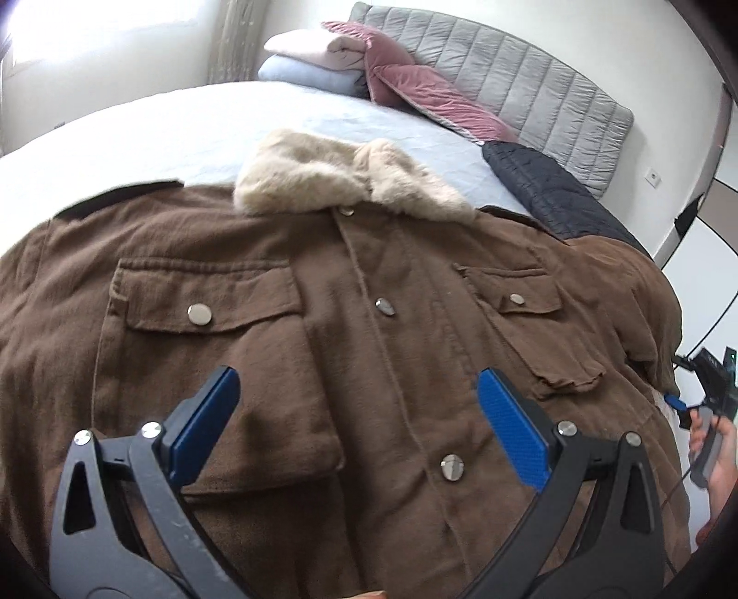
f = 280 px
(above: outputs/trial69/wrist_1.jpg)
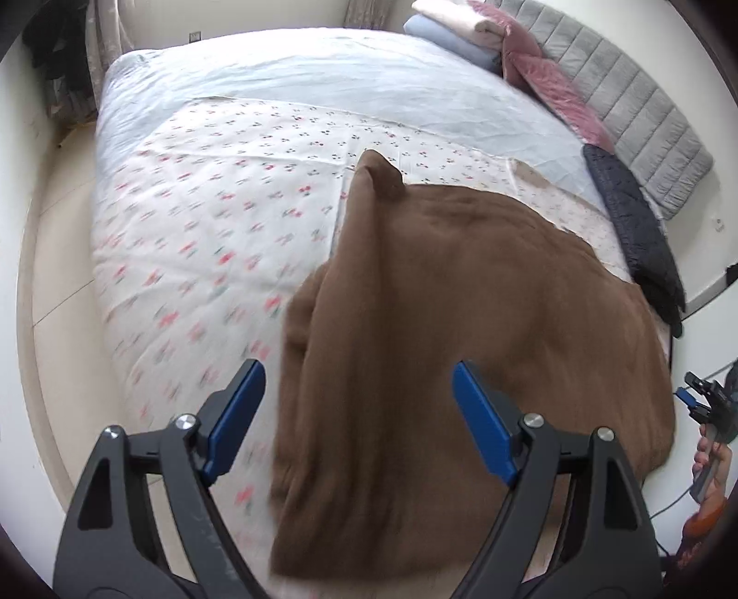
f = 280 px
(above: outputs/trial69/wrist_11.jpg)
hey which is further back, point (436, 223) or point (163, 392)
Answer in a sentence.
Checking point (436, 223) against point (163, 392), the farther from the camera turns out to be point (436, 223).
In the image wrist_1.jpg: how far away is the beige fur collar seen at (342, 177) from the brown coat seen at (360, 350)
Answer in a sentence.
The beige fur collar seen at (342, 177) lies at a distance from the brown coat seen at (360, 350) of about 16.9 cm.
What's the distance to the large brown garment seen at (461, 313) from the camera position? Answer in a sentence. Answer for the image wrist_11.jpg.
The estimated depth of the large brown garment seen at (461, 313) from the camera is 21.9 cm.
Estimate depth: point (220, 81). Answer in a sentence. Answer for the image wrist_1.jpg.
Point (220, 81) sits 145.9 cm from the camera.
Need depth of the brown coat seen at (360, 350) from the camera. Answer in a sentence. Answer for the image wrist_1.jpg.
The brown coat seen at (360, 350) is at a depth of 15.7 cm.
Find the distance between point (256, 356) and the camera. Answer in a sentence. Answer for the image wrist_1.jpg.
Point (256, 356) is at a depth of 13.6 cm.
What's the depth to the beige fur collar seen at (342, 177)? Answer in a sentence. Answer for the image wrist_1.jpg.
From the lens, the beige fur collar seen at (342, 177) is about 25.1 cm away.
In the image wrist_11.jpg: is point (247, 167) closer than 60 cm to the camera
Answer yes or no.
Yes.
